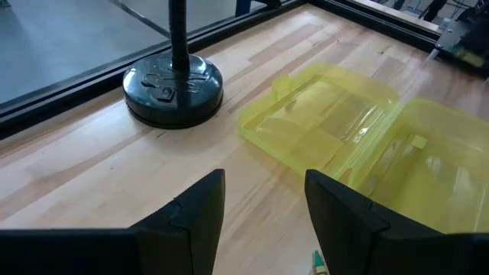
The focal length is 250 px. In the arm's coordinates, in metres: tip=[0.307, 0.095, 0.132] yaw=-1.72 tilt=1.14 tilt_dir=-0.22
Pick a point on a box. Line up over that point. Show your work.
Box: at (344, 131)
Spot straight below the gripper: below the image
Gap right in the image: about 0.139 m
Gap up in the image: about 0.179 m
Image right, in the arm's axes = (cos(yaw), sin(yaw)) = (cos(-1.72), sin(-1.72)) = (-0.149, -0.989)
Image up, in the arm's axes = (-sin(yaw), cos(yaw)) = (0.989, -0.149)
Move = gap right * image right + gap up * image up = 0.139 * (-0.149, -0.989) + 0.179 * (0.989, -0.149) = (0.156, -0.164) m
Goal = tip + move = (0.307, 0.095) + (0.156, -0.164) = (0.463, -0.069) m
Length of the move = sqrt(0.156^2 + (-0.164)^2) = 0.226 m
Lined up before moving (within 0.02 m)? 0.226 >= 0.02, so no
